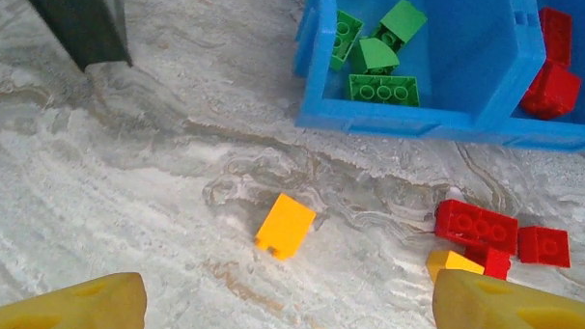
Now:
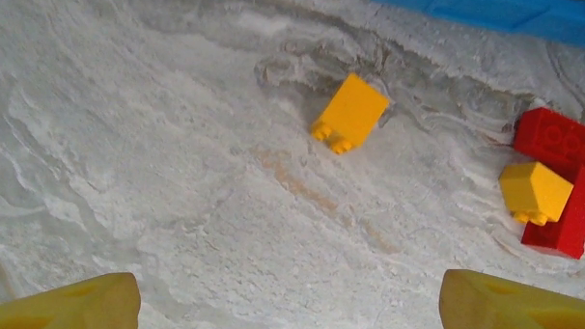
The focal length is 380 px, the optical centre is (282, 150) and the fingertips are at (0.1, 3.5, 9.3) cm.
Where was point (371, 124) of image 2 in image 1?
[304, 231]
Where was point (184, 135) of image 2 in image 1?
[144, 257]
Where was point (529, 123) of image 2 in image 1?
[444, 212]
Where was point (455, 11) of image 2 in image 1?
[367, 127]
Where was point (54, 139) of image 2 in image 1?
[29, 274]
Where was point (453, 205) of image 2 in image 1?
[387, 292]
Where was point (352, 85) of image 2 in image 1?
[284, 200]
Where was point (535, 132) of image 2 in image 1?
[448, 222]
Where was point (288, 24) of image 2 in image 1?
[229, 149]
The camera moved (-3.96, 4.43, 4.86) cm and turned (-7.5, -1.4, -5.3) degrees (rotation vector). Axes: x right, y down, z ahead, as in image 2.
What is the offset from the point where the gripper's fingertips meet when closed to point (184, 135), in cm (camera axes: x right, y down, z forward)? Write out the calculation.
Match in image 1: (144, 257)
Lens distortion: small
Corrected for the turn = (144, 257) rotated by (7.5, 1.4, 5.3) degrees = (151, 192)
Parallax in y = 192 - 135 = 57 px
Pixels from centre = 192 - 150 = 42 px
Depth = (focal length · move down - pixels from centre · move ahead) / parallax = (380 · 4.43 - 42 · 4.86) / 57 = (1683.4 - 204.12) / 57 = 1479.28 / 57 = 26.0 cm
Right of the camera = (x - centre x) · depth / focal length = (184 - 282) · 26.0 / 380 = -6.7 cm
Down from the camera = (y - centre y) · depth / focal length = (135 - 150) · 26.0 / 380 = -1.0 cm
From the fingertips = (right, down, depth) - fingertips = (-6.7, -1.0, 26.0) - (0.1, 3.5, 9.3) = (-6.8, -4.5, 16.7) cm
Would the fingertips close on that exact spot? no
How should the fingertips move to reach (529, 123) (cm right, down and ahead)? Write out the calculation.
Match in image 1: (444, 212)
Lens distortion: small
Corrected for the turn = (444, 212) rotated by (7.5, 1.4, 5.3) degrees = (448, 177)
Parallax in x = 448 - 529 = -81 px
Pixels from centre = 448 - 282 = 166 px
Depth = (focal length · move right - pixels from centre · move ahead) / parallax = (380 · (-3.96) - 166 · 4.86) / (-81) = (-1504.8 - 806.76) / (-81) = -2311.56 / (-81) = 28.5 cm
Right of the camera ≈ 18.8 cm
Down from the camera ≈ -2.1 cm
From the fingertips = (right, down, depth) - fingertips = (18.8, -2.1, 28.5) - (0.1, 3.5, 9.3) = (18.7, -5.6, 19.2) cm
Would the fingertips close on that exact spot? no
